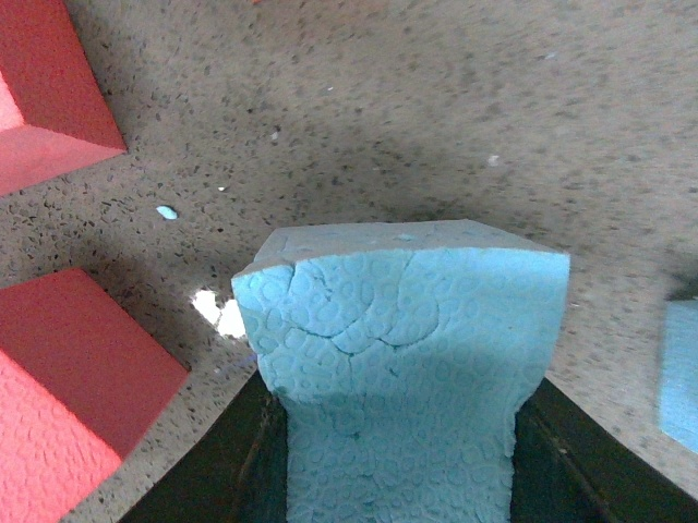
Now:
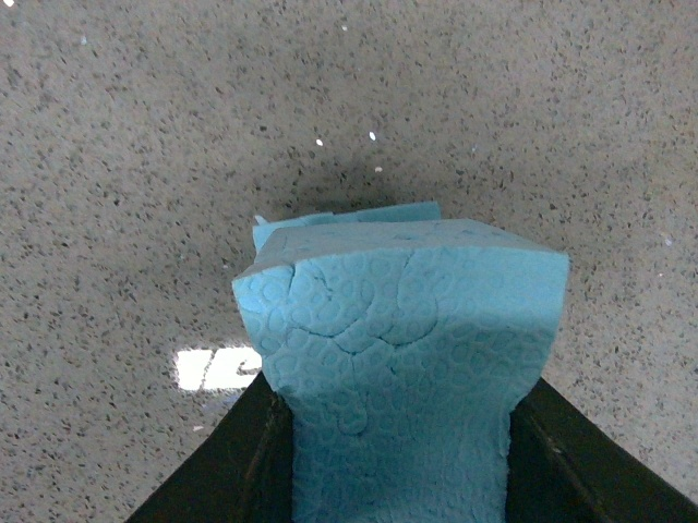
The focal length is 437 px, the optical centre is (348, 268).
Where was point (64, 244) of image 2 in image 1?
hidden
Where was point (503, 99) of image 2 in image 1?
out of view
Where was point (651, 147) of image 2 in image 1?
out of view
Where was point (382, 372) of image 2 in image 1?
moved
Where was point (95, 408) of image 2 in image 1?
hidden
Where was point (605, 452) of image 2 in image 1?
on the gripper
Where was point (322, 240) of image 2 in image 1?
moved
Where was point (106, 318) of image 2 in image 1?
hidden
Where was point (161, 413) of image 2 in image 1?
hidden
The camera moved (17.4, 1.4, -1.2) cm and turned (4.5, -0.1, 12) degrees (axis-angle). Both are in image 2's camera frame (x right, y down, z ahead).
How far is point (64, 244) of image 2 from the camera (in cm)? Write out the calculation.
Match in image 1: hidden, so can't triangulate
Estimated depth ≈ 18.7 cm
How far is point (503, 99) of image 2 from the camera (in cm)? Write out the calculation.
Match in image 1: out of view, so can't triangulate
Estimated depth ≈ 20.6 cm
